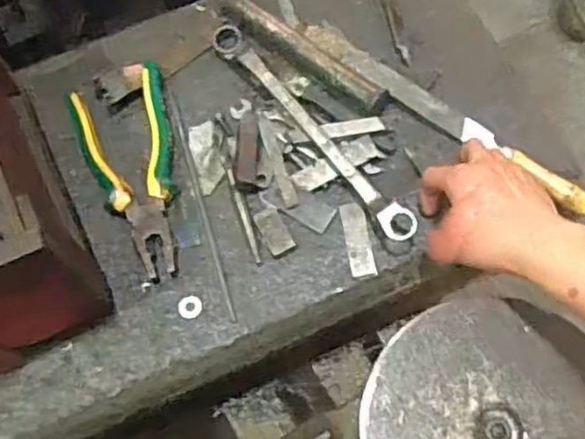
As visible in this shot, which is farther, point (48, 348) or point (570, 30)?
point (570, 30)

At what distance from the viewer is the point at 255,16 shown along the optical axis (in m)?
0.609

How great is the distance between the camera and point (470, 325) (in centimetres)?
49.6

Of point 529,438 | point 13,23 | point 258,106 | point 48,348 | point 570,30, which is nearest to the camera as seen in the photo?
point 529,438

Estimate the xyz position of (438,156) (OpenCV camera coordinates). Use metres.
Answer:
(0.121, -0.053, 0.567)

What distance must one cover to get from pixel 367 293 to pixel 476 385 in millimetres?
112

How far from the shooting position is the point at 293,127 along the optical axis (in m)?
0.587

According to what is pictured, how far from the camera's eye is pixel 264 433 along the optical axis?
636mm

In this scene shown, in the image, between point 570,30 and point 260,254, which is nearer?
point 260,254

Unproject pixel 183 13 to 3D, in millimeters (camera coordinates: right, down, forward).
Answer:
(-102, -192, 638)

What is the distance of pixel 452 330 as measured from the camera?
0.494 meters

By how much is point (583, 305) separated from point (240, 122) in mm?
318

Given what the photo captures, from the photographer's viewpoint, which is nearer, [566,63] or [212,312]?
[212,312]

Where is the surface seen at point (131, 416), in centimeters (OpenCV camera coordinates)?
(-12.3, 15.1, 52.4)

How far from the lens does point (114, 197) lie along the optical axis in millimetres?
570

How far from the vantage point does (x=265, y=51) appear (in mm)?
617

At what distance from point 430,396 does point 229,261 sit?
19.0cm

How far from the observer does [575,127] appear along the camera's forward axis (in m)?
1.495

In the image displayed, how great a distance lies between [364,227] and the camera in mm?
559

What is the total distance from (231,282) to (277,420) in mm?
165

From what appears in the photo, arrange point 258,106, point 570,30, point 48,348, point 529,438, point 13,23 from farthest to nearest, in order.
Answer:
point 570,30, point 13,23, point 258,106, point 48,348, point 529,438

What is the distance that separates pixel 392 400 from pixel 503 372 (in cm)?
8.2

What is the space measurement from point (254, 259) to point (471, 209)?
0.182 metres
